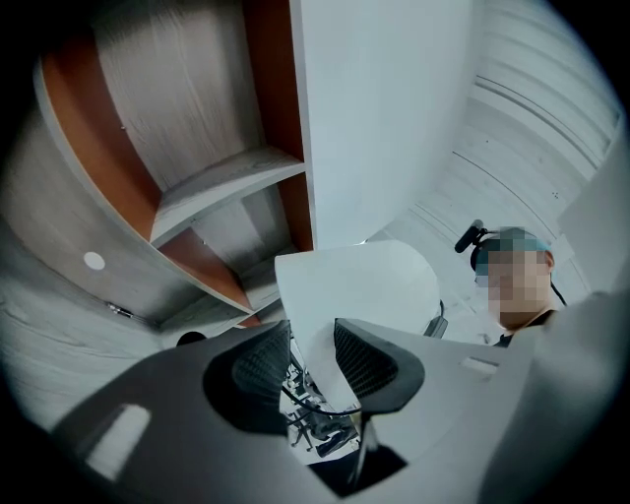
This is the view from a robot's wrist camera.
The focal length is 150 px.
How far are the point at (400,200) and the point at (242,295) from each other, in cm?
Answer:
~98.6 cm
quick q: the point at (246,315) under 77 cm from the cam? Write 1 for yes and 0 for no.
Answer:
1
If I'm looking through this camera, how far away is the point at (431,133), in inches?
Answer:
~20.2 in
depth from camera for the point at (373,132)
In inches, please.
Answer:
~13.9 in
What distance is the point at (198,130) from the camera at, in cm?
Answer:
~15.2 cm
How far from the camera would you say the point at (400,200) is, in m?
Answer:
~0.849 m
